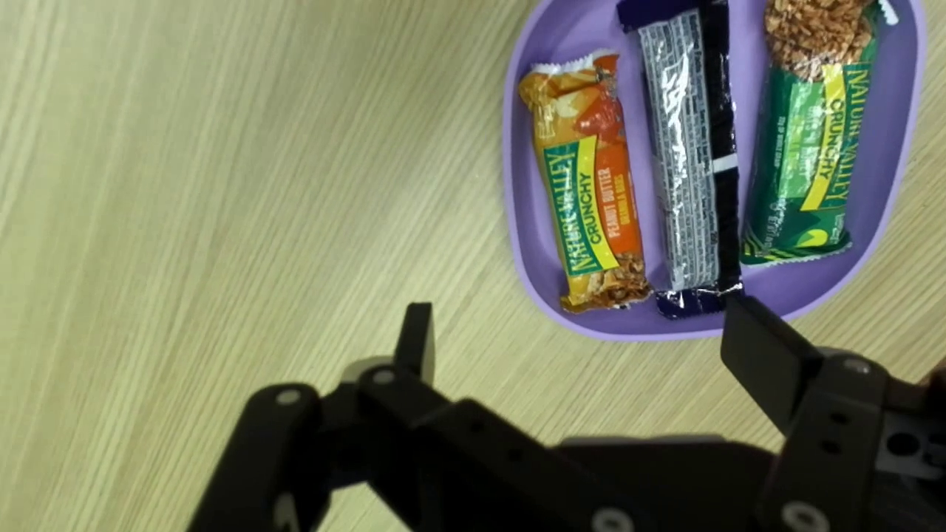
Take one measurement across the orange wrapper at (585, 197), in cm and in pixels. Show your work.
Physical size ≈ 12.5 cm
Opposite edges: (566, 63), (602, 307)
Size in the image = sqrt((602 - 566)^2 + (307 - 63)^2) = 247 px
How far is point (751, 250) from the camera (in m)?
0.281
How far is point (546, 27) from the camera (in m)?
0.233
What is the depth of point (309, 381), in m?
0.322
